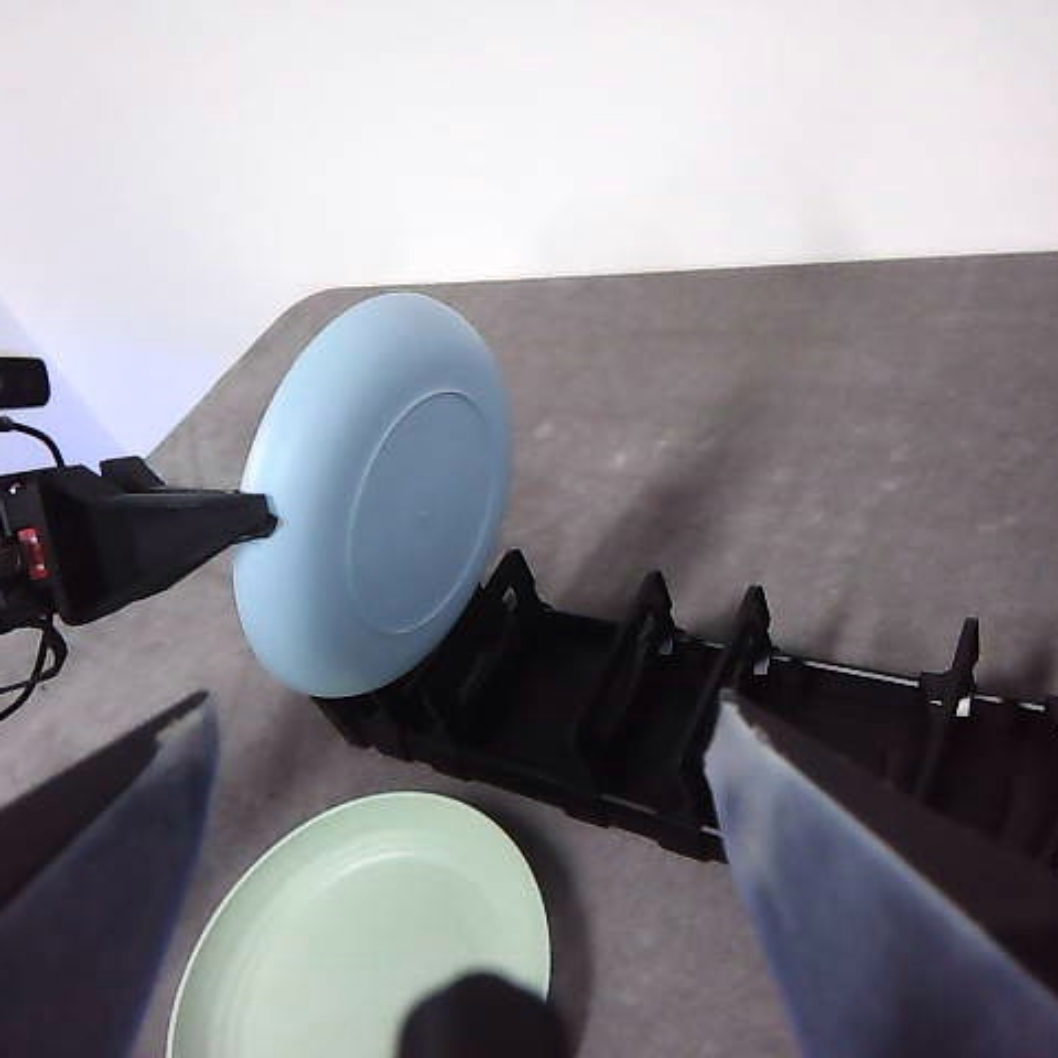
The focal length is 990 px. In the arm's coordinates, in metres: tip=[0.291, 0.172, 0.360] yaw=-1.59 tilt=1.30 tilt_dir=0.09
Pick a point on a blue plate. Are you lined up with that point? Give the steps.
Blue plate: pixel (386, 488)
Where the gripper would land, going straight down: below the picture
Gap right in the picture ≈ -0.083 m
Gap up in the picture ≈ 0.261 m
Picture right, in the arm's axes = (cos(yaw), sin(yaw)) = (cos(-1.59), sin(-1.59)) = (-0.019, -1.000)
Picture up, in the arm's axes = (-sin(yaw), cos(yaw)) = (1.000, -0.019)
Move = gap right · picture right + gap up · picture up = -0.083 · (-0.019, -1.000) + 0.261 · (1.000, -0.019) = (0.263, 0.078) m
Goal = tip + move = (0.291, 0.172) + (0.263, 0.078) = (0.554, 0.250) m
Length of the move = √(0.263² + 0.078²) = 0.274 m
Lined up (within 0.02 m)? 0.274 ≥ 0.02, so no
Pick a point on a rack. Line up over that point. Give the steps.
Rack: pixel (627, 706)
Where the gripper would land, going straight down: below the picture
Gap right in the picture ≈ -0.017 m
Gap up in the picture ≈ 0.267 m
Picture right, in the arm's axes = (cos(yaw), sin(yaw)) = (cos(-1.59), sin(-1.59)) = (-0.019, -1.000)
Picture up, in the arm's axes = (-sin(yaw), cos(yaw)) = (1.000, -0.019)
Move = gap right · picture right + gap up · picture up = -0.017 · (-0.019, -1.000) + 0.267 · (1.000, -0.019) = (0.267, 0.012) m
Goal = tip + move = (0.291, 0.172) + (0.267, 0.012) = (0.558, 0.184) m
Length of the move = √(0.267² + 0.012²) = 0.267 m
Lined up before the move (within 0.02 m)? 0.267 ≥ 0.02, so no
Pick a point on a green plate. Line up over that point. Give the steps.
Green plate: pixel (364, 937)
Where the gripper would land, going straight down: below the picture
Gap right in the picture ≈ -0.175 m
Gap up in the picture ≈ 0.185 m
Picture right, in the arm's axes = (cos(yaw), sin(yaw)) = (cos(-1.59), sin(-1.59)) = (-0.019, -1.000)
Picture up, in the arm's axes = (-sin(yaw), cos(yaw)) = (1.000, -0.019)
Move = gap right · picture right + gap up · picture up = -0.175 · (-0.019, -1.000) + 0.185 · (1.000, -0.019) = (0.188, 0.171) m
Goal = tip + move = (0.291, 0.172) + (0.188, 0.171) = (0.479, 0.343) m
Length of the move = √(0.188² + 0.171²) = 0.254 m
Lined up before the move (within 0.02 m)? 0.254 ≥ 0.02, so no
